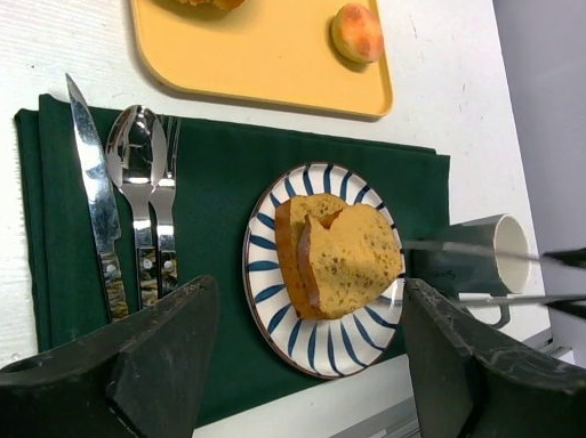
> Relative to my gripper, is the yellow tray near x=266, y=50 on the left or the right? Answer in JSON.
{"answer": "left"}
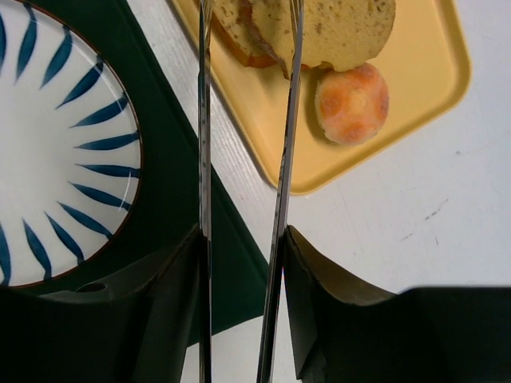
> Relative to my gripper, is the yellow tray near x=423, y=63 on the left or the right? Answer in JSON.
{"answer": "right"}
